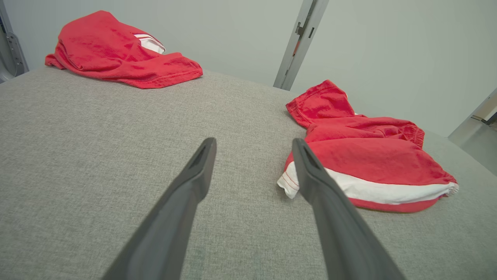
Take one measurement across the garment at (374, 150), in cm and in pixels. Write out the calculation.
Actual size ≈ 25.2 cm
Opposite edges: (326, 80), (416, 211)
Apparent size = √((416 − 326)² + (211 − 80)²) = 159 px
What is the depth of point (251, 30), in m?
0.65
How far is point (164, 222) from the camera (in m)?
0.06
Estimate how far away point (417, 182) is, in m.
0.26
